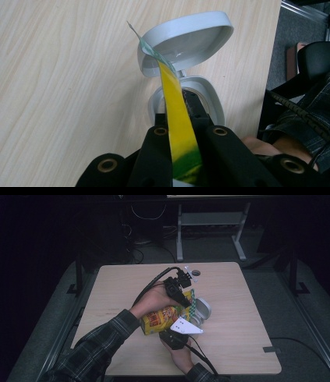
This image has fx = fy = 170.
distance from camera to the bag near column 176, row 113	3.1 inches
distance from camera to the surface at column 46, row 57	10.3 inches
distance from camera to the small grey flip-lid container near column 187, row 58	7.0 inches
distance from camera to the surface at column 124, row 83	10.7 inches
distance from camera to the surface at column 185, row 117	3.0 inches
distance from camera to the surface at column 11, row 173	9.1 inches
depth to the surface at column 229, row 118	11.5 inches
